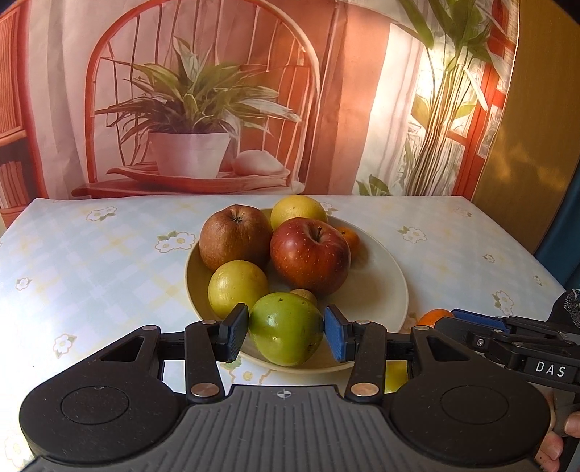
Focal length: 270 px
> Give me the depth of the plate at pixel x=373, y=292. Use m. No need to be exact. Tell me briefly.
The plate at pixel x=373, y=292 sits 0.24 m from the camera.
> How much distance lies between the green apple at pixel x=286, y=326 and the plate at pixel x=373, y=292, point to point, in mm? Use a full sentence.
distance from the green apple at pixel x=286, y=326 to the plate at pixel x=373, y=292 is roughly 131 mm
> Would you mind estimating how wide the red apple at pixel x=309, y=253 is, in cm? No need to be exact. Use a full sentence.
The physical width of the red apple at pixel x=309, y=253 comes out to 6 cm.
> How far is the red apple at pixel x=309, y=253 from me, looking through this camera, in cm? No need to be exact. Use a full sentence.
The distance from the camera to the red apple at pixel x=309, y=253 is 20 cm.
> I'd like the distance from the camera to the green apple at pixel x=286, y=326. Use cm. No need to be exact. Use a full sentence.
The green apple at pixel x=286, y=326 sits 14 cm from the camera.
